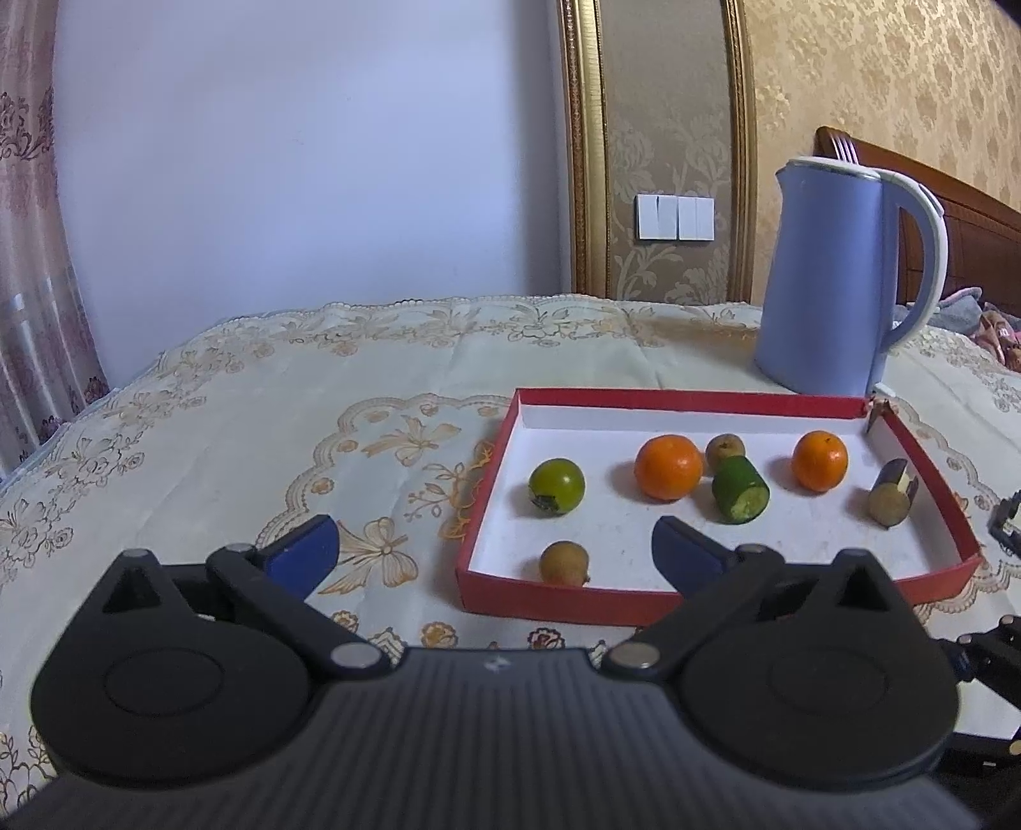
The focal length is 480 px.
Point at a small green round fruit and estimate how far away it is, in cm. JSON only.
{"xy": [554, 482], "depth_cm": 27.9}
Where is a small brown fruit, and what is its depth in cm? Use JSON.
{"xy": [565, 560], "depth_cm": 23.0}
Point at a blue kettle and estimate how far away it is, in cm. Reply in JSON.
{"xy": [827, 332], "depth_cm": 37.0}
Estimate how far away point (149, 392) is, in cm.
50.7
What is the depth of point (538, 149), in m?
0.87
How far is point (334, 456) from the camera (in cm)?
36.5
